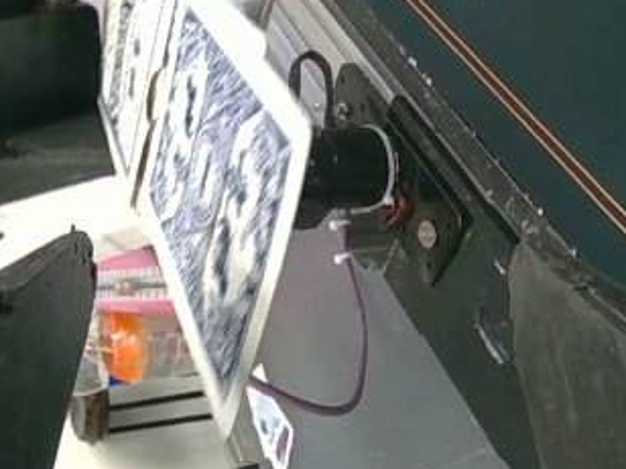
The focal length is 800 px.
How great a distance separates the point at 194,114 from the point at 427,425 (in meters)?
0.483

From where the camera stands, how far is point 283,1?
0.772m

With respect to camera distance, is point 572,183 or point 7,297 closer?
point 7,297

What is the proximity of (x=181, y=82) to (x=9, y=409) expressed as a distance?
0.096 metres

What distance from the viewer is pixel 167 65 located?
195 millimetres

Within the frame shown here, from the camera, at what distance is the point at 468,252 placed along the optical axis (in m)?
0.552

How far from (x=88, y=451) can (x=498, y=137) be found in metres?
2.220

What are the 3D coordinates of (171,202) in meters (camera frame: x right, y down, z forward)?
(-0.033, -0.008, 0.188)

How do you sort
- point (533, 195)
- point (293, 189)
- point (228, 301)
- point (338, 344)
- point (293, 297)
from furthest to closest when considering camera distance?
point (293, 297) → point (338, 344) → point (533, 195) → point (228, 301) → point (293, 189)

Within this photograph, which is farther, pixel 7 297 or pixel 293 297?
pixel 293 297

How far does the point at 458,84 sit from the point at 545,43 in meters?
0.087

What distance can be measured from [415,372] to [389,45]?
251 mm

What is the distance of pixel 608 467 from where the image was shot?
10.3 cm

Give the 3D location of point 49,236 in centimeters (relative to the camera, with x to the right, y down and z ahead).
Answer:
(-17.9, 0.1, 54.2)

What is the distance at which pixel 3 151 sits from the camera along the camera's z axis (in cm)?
25.7

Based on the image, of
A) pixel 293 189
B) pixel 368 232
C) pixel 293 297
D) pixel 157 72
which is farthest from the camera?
pixel 293 297

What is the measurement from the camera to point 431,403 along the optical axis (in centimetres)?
60.8

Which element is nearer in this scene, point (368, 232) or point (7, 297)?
point (7, 297)

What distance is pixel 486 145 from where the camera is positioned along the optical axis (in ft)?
1.701

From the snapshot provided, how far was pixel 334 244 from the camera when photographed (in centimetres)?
71.6

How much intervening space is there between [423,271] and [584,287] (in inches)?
18.80

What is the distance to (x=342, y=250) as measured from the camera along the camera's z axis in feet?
2.312

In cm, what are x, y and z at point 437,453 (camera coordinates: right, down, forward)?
(9.2, 16.0, 60.7)
